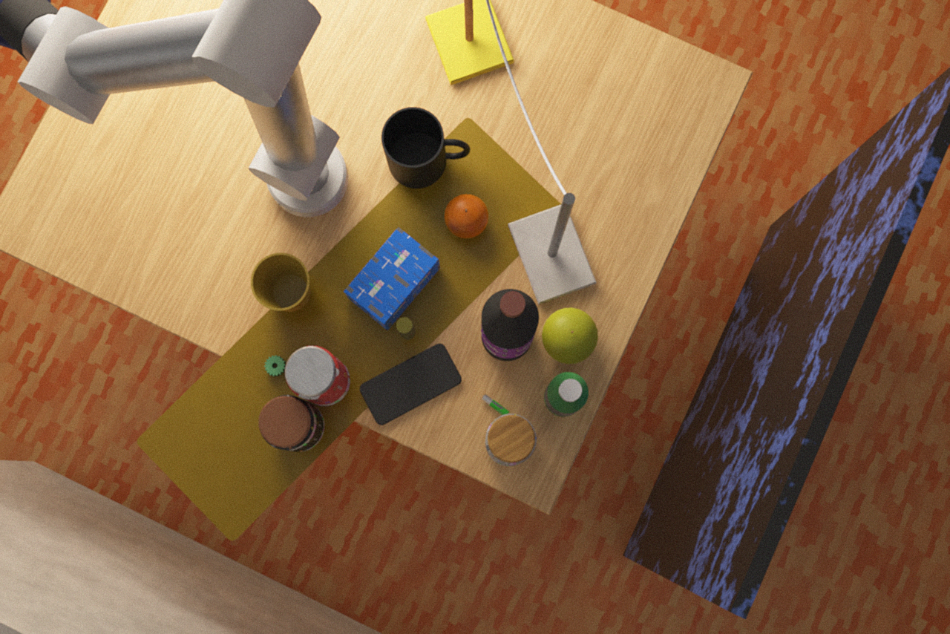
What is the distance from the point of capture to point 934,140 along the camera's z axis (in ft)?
4.471

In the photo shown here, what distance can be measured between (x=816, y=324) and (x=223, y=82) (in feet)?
2.827

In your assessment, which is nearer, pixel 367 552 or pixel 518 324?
pixel 518 324

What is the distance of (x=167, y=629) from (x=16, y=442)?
0.973 metres

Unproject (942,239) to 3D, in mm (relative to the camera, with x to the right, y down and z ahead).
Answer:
(989, -164, 2345)

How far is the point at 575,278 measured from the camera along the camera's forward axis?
1635mm

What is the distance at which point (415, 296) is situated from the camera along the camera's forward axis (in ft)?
5.375

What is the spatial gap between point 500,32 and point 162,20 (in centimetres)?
65.9

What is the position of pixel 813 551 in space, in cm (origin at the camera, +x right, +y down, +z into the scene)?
(68.6, 47.7, 225.2)

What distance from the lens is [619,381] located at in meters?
2.304

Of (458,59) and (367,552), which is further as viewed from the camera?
(367,552)

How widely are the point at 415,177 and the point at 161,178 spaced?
0.393 metres

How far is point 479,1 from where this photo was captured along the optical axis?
169.8cm

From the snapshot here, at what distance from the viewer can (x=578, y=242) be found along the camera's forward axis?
5.389ft

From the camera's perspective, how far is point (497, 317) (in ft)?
4.620

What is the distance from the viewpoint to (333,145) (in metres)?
1.541

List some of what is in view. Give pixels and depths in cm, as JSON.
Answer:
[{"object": "cup", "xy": [280, 282], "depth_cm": 164.6}, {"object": "phone", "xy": [410, 384], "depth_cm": 161.9}]

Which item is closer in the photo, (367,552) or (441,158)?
(441,158)
